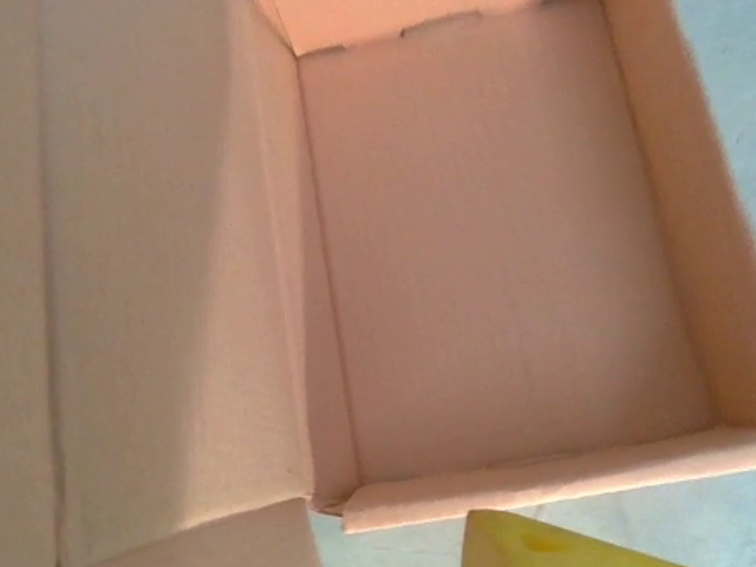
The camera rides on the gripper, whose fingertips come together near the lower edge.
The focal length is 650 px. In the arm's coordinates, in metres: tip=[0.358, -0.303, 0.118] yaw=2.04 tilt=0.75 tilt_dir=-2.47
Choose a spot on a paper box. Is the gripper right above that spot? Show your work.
Paper box: at (370, 237)
Spot straight below the gripper: (376, 522)
Error right in the picture ~ -0.003 m
Error up in the picture ~ 0.082 m
Picture right, in the arm's axes = (cos(yaw), sin(yaw)) = (cos(2.04), sin(2.04)) = (-0.452, 0.892)
Picture up, in the arm's axes = (-sin(yaw), cos(yaw)) = (-0.892, -0.452)
Move = error right * picture right + error up * picture up = -0.003 * (-0.452, 0.892) + 0.082 * (-0.892, -0.452) = (-0.072, -0.040) m
New position = tip + move = (0.358, -0.303) + (-0.072, -0.040) = (0.286, -0.343) m
Distance to move = sqrt((-0.072)**2 + (-0.040)**2) = 0.082 m
Lined up (within 0.02 m)? 0.082 >= 0.02, so no
